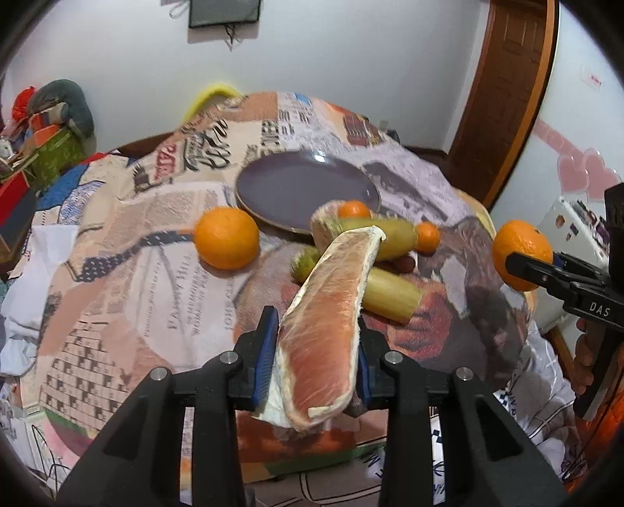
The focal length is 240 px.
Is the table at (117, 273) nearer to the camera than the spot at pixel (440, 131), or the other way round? the table at (117, 273)
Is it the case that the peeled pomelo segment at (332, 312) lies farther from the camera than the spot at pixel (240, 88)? no
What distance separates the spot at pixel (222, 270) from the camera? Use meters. The camera is 0.213 meters from the spot at pixel (222, 270).
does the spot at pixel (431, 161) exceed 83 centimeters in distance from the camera yes
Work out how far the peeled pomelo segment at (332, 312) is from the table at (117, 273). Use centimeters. About 23.7 centimeters.
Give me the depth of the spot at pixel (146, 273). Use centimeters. It's roughly 18.9 centimeters from the lens.
